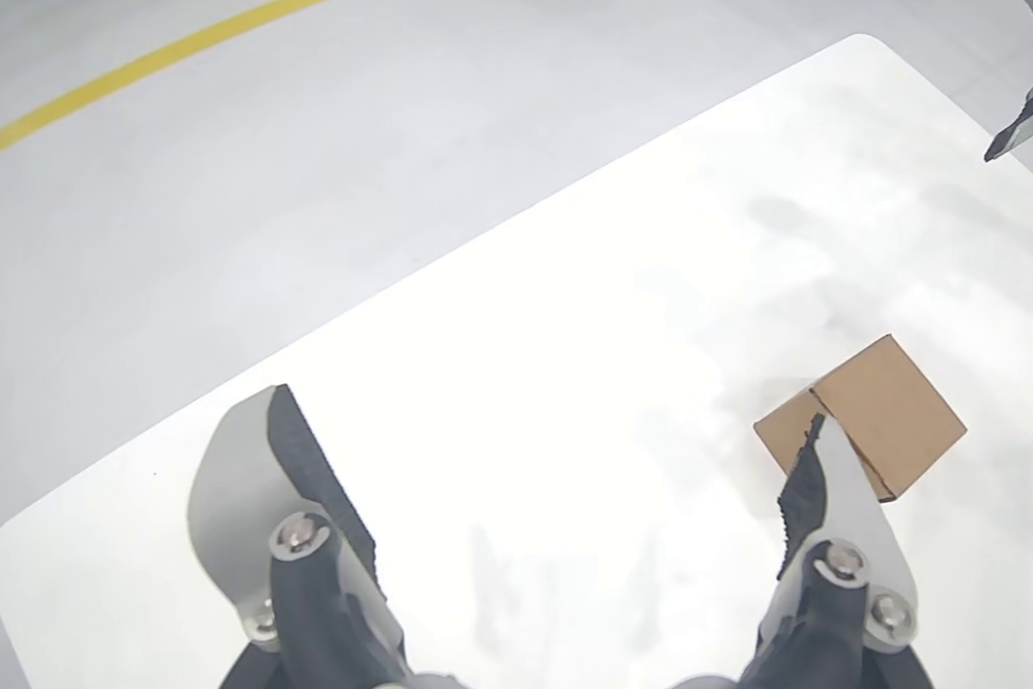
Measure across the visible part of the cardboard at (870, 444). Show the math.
Actual span ~ 8.5 cm
Edges: (821, 379), (906, 490)
Span in pixels = sqrt((906 - 821)**2 + (490 - 379)**2) = 140 px
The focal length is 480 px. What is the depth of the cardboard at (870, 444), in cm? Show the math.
Depth = focal length * actual span / span in pixels = 480 * 8.5 / 140 = 29.1 cm
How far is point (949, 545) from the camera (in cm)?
36.3
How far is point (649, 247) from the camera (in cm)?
41.6
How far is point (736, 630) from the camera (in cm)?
32.5
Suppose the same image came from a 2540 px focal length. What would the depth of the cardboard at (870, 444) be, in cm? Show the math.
Depth = focal length * actual span / span in pixels = 2540 * 8.5 / 140 = 154.2 cm
